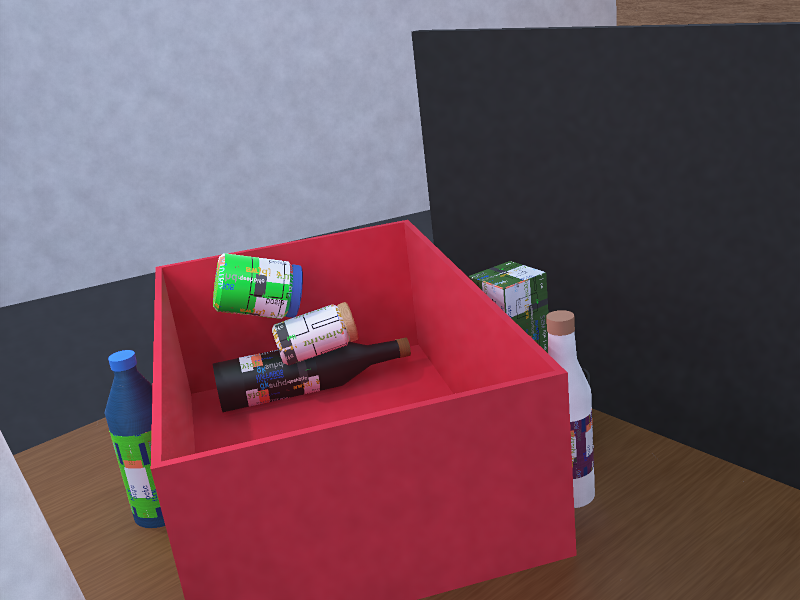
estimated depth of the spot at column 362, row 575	2.8 feet
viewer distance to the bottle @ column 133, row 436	3.3 feet
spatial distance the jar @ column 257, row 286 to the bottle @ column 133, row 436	1.0 feet
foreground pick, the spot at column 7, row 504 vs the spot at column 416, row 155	The spot at column 7, row 504
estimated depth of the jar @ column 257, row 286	4.0 feet
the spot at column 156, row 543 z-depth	3.4 feet
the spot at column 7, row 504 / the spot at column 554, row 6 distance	15.0 feet
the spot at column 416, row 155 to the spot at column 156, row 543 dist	12.4 feet
